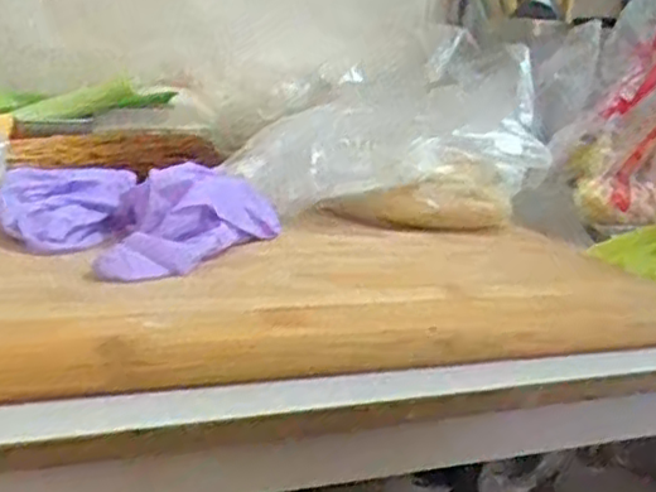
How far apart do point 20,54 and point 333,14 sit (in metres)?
0.301

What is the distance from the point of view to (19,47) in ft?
2.473

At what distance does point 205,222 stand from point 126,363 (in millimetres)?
127

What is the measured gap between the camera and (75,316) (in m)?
0.308

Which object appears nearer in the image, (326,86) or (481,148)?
(481,148)

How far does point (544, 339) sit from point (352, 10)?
1.801 feet

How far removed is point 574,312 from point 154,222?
20.7 centimetres

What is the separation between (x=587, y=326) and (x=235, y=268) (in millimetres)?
169

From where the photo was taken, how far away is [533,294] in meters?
0.381

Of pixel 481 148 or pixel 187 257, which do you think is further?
pixel 481 148

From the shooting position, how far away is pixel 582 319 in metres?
0.364

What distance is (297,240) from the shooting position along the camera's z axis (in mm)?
460

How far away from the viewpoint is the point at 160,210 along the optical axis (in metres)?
0.404

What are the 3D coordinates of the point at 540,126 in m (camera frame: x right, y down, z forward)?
(0.165, -0.093, 0.618)

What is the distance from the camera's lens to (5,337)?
0.287 metres

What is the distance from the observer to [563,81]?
617 mm

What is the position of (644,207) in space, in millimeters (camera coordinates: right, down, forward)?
(232, -28, 580)

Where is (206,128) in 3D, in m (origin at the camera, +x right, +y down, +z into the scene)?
(-0.112, -0.108, 0.745)

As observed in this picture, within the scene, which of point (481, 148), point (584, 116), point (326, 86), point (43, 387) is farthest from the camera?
point (326, 86)

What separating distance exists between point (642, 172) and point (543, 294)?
0.811 feet

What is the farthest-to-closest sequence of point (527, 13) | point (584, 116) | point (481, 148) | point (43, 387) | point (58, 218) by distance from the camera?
point (527, 13)
point (584, 116)
point (481, 148)
point (58, 218)
point (43, 387)

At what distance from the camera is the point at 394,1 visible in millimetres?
815

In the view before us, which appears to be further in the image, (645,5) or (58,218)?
(645,5)
